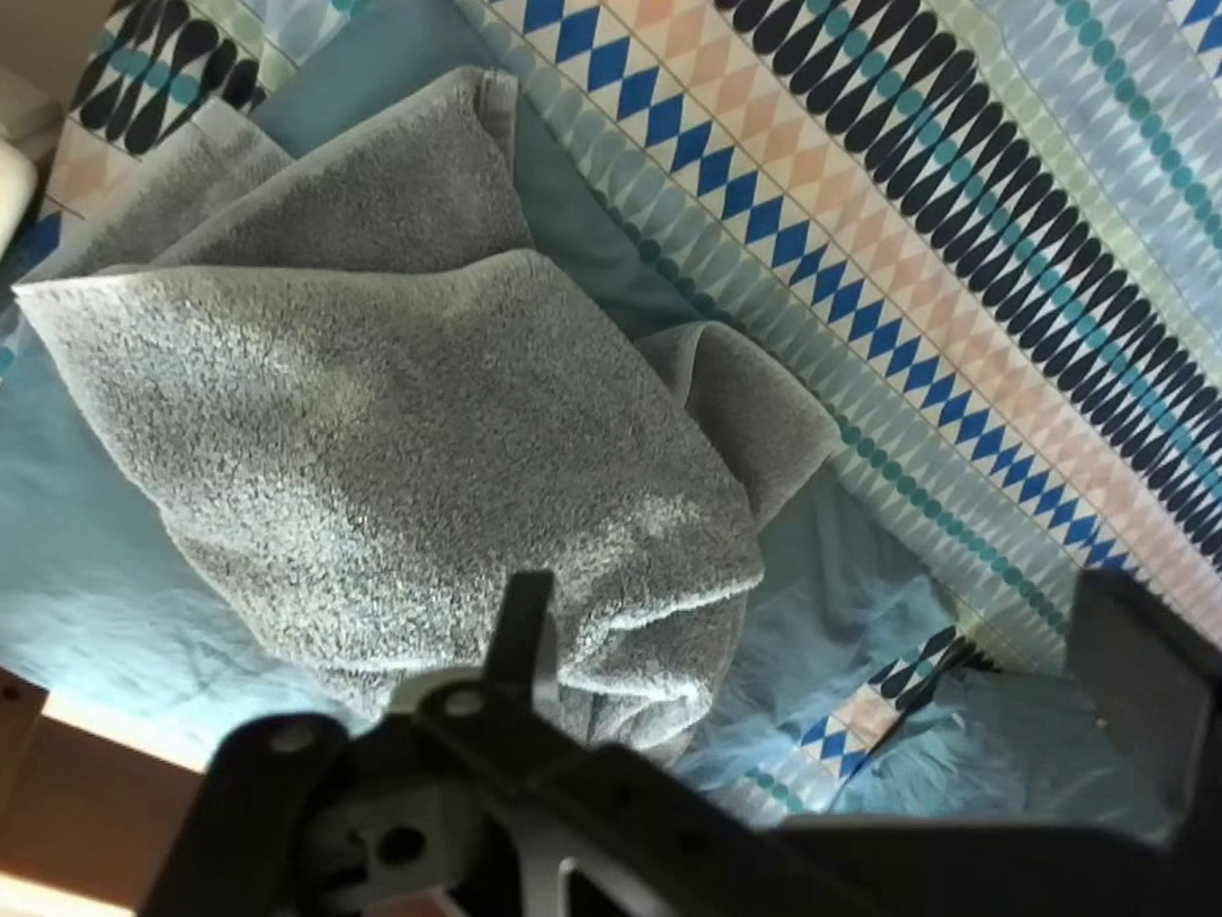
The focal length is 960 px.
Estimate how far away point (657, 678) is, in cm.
54.9
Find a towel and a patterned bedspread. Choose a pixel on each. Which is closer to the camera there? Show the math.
Towel: at (388, 421), depth ≈ 46.5 cm
Patterned bedspread: at (948, 185), depth ≈ 68.0 cm
Compare the depths: 46.5 < 68.0
Answer: towel
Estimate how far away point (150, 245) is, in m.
0.497
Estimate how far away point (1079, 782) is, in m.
0.825
